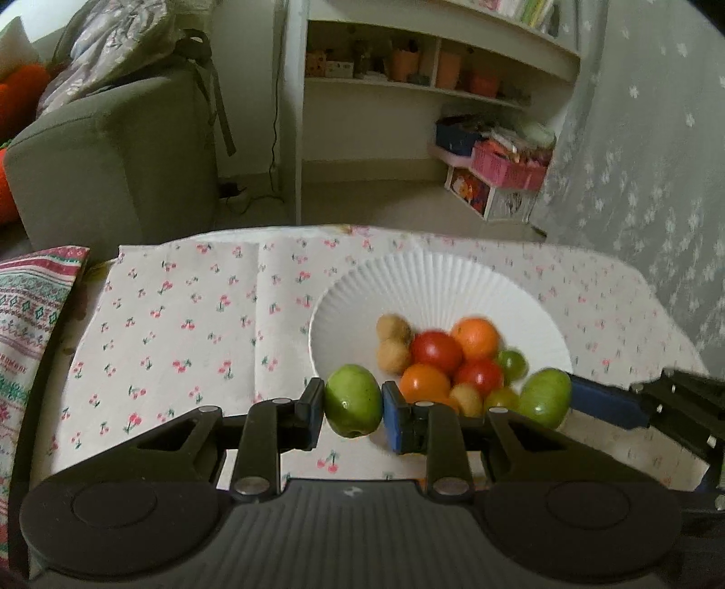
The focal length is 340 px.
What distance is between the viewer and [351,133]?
1167mm

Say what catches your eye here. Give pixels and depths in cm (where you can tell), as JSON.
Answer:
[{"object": "grey sofa", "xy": [113, 158], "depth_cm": 26.5}, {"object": "cherry-print cloth", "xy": [181, 317], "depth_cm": 29.0}, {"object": "white ribbed plate", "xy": [434, 281], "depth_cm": 30.8}, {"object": "striped pillow", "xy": [26, 317]}, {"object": "green fruit", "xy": [353, 400], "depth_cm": 13.4}]

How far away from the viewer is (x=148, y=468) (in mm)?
60

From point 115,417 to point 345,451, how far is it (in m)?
0.185

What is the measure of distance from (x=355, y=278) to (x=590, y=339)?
27.6cm

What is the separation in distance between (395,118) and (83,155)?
3.885 feet

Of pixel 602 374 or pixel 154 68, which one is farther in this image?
pixel 154 68

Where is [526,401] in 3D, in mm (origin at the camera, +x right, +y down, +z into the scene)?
(79, 41, 135)

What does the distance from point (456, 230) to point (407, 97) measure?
22.32 inches

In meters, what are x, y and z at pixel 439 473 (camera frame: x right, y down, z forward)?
(0.019, 0.036, 0.067)

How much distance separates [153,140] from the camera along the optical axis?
345 mm

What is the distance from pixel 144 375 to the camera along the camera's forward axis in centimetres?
24.2

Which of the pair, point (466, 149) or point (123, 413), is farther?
point (466, 149)

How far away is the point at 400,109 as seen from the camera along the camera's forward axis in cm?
114.0

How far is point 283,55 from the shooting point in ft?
2.424

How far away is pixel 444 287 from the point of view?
307 mm

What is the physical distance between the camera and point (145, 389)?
233mm

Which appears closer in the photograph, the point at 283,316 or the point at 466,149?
the point at 283,316
